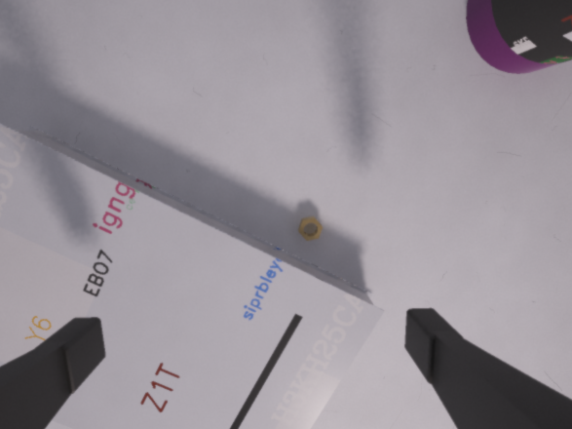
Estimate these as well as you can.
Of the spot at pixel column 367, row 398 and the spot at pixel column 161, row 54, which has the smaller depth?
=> the spot at pixel column 161, row 54
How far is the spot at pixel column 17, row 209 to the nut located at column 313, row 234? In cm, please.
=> 12.1cm
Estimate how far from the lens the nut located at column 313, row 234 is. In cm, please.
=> 13.9cm
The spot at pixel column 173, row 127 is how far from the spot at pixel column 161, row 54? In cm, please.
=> 2.9cm
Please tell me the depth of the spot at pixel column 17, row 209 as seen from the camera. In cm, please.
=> 11.8cm
